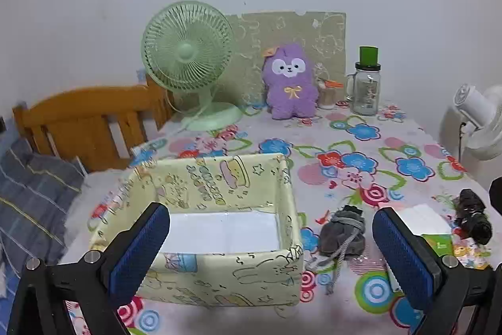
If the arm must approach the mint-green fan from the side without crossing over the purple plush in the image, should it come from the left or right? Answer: left
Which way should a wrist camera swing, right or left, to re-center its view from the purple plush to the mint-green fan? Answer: left
